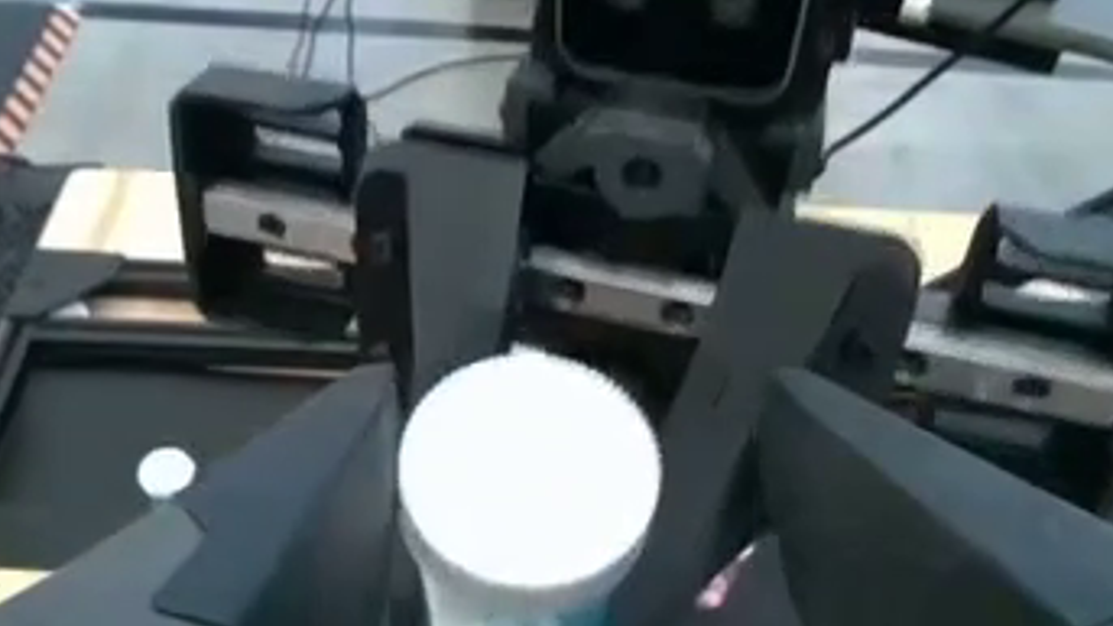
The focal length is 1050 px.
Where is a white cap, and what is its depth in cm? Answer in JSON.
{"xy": [527, 468], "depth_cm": 10.5}
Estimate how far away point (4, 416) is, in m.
0.614
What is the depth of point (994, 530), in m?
0.070
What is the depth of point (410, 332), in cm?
19.3
